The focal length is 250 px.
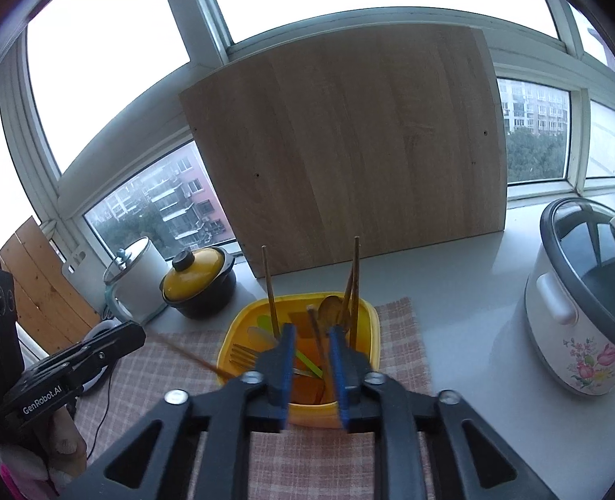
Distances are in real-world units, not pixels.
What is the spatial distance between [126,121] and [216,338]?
50.2 cm

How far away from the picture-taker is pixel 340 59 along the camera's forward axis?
295 millimetres

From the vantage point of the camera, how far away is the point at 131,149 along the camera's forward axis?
416mm

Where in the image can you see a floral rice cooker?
(580, 303)

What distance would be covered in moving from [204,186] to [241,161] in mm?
215

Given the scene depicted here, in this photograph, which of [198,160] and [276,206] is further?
[198,160]

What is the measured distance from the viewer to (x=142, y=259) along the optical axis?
48.7cm

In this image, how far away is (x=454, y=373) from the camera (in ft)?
0.81

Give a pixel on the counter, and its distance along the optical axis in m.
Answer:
(460, 275), 0.363 m

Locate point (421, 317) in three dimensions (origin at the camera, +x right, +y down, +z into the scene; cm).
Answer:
(16.9, 9.9, 33.0)

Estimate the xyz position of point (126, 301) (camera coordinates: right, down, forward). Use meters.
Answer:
(-0.423, 0.112, 0.458)

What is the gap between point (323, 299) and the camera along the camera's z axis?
9.35 inches

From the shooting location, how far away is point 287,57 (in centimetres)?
29.9

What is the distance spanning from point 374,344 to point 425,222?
1.047 feet

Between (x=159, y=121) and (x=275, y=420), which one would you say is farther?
(x=159, y=121)

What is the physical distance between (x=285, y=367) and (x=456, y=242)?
1.499ft

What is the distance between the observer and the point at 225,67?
309mm

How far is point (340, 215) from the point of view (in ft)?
1.41

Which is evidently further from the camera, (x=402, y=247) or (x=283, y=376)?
(x=402, y=247)
